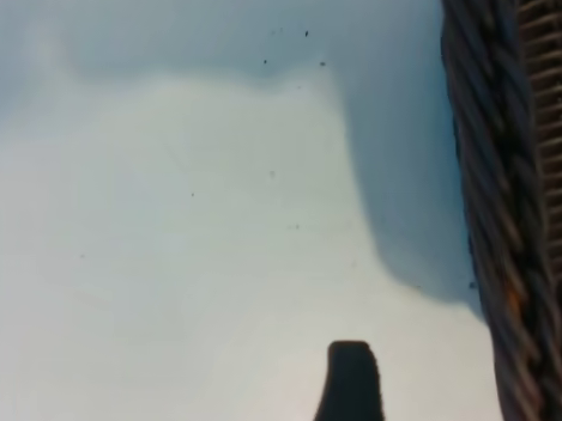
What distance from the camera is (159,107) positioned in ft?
0.756

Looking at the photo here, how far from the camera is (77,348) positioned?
0.787ft

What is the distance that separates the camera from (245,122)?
235 mm

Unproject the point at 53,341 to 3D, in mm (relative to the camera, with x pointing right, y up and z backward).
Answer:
(-86, -50, -239)

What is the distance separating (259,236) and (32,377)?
10.1 cm

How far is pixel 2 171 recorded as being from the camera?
0.227m

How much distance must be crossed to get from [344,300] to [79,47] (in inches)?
5.52

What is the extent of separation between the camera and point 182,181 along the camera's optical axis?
0.235 meters

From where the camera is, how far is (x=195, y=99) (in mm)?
232

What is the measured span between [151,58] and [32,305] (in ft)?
0.339

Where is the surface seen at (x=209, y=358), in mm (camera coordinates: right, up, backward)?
(-28, -58, -246)

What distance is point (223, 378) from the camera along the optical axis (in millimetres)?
248

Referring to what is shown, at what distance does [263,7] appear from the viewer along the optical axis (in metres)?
0.230

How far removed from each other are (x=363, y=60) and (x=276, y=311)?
0.342 ft

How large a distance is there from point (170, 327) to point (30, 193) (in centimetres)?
7.3

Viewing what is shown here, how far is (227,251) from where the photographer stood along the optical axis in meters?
0.241

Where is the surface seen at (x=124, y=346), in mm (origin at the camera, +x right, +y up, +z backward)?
(-60, -52, -242)

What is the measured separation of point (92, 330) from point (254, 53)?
0.123 metres
